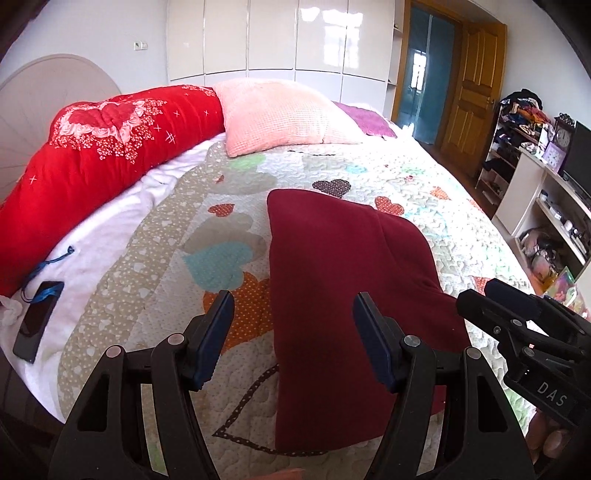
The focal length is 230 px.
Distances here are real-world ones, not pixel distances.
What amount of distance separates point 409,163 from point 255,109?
0.497 meters

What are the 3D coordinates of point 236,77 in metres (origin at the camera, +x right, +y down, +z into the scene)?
(-0.589, -1.769, 1.917)

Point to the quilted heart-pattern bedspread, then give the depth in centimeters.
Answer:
(406, 177), 53.9 centimeters

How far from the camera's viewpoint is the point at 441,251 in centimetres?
33.2

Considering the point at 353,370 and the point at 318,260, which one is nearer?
the point at 353,370

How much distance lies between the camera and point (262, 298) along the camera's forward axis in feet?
0.882

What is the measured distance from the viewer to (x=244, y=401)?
0.178 metres

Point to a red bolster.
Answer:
(92,166)

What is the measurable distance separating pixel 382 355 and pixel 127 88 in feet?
6.944

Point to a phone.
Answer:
[36,321]

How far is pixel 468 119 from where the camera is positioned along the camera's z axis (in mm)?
1973

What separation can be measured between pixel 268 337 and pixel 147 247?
0.250m

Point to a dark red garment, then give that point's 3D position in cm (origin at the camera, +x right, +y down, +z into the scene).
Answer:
(332, 281), at (3.7, 3.6, 20.5)

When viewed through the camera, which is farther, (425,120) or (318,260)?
(425,120)

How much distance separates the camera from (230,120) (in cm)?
58.7

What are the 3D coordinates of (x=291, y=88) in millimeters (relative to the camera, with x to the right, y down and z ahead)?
(-1, -503, 619)

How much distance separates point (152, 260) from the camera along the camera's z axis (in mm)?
305

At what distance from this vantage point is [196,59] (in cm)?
175.9

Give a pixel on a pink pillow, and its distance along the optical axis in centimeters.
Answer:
[280,115], 57.6 centimeters

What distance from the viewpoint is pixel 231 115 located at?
0.592 m

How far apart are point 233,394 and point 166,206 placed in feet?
1.210

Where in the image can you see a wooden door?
(472, 85)

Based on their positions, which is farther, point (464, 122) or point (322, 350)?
point (464, 122)
